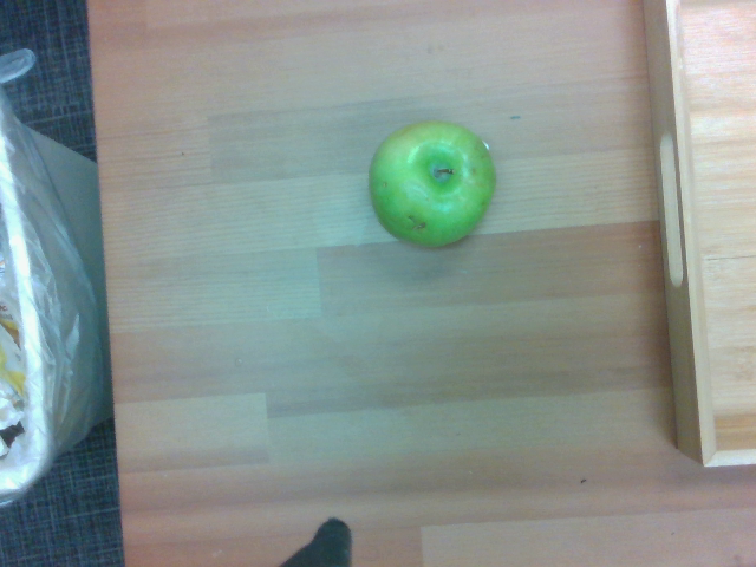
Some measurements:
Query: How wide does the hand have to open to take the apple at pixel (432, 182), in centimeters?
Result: 6.8 cm
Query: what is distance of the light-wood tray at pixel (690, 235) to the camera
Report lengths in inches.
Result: 14.7 in
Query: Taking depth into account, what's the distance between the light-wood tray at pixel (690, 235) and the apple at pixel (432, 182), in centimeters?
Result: 13.6 cm
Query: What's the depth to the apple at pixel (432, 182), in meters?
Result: 0.377 m
